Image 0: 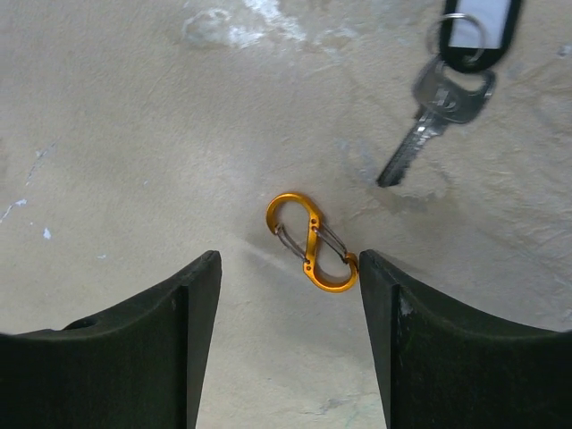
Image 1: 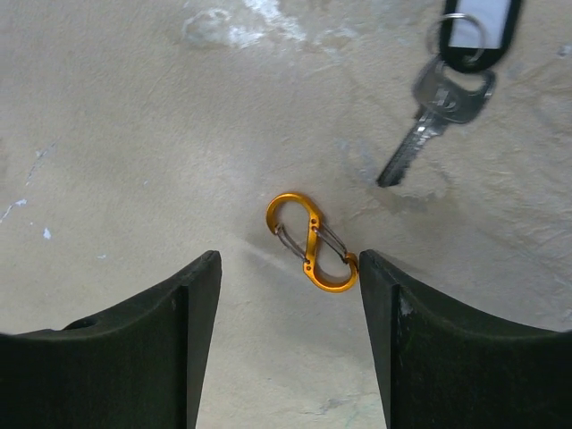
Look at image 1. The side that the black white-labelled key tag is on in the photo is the right.
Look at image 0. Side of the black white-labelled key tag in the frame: right.
